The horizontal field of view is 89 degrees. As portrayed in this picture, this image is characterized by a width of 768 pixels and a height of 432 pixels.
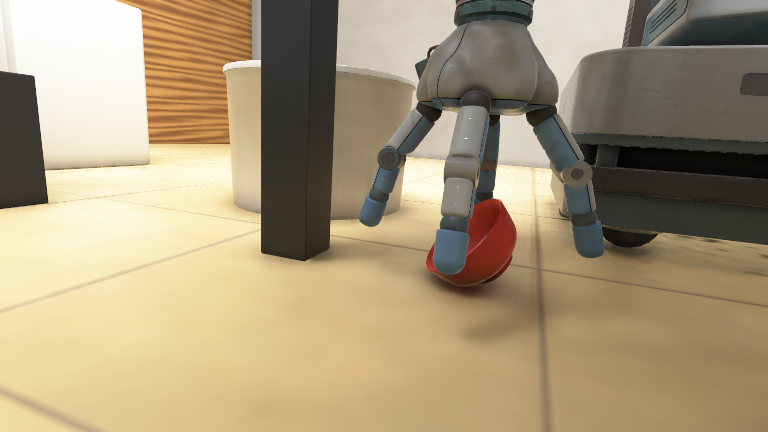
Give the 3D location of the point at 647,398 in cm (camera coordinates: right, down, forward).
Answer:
(14.3, 9.9, 21.3)

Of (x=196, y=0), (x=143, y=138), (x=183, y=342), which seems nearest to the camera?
(x=183, y=342)

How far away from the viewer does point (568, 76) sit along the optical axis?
84.42 inches

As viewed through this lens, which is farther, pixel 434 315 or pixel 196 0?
pixel 196 0

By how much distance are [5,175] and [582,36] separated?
94.02 inches

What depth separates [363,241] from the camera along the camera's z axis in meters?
0.486

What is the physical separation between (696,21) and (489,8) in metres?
0.420

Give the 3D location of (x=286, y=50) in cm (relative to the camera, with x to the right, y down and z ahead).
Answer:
(-9.0, -15.3, 36.3)

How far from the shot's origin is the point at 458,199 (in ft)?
0.826

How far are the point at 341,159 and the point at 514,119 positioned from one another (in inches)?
76.76

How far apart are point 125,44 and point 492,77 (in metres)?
1.131

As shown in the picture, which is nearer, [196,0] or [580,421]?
[580,421]

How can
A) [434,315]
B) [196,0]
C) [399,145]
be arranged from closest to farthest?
[434,315]
[399,145]
[196,0]

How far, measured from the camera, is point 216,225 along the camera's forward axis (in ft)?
1.694

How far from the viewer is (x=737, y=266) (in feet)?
1.583

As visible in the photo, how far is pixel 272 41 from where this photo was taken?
1.202 ft

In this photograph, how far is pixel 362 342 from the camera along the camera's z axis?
0.824 feet

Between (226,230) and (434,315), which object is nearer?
(434,315)

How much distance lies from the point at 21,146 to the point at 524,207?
2.777ft

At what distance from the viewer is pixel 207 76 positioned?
2459 mm

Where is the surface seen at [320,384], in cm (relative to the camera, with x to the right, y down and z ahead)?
(-3.3, 8.9, 20.7)

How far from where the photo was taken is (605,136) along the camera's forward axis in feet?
1.601

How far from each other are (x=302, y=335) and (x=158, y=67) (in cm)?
238.9
